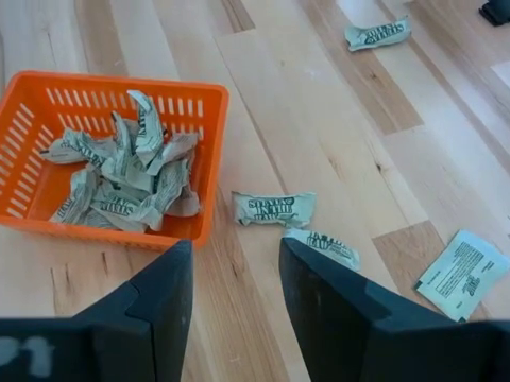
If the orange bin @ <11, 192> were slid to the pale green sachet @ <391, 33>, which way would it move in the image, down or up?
Up.

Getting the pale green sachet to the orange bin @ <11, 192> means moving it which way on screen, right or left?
Left.

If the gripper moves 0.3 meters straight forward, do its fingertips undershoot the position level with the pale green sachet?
Nope.

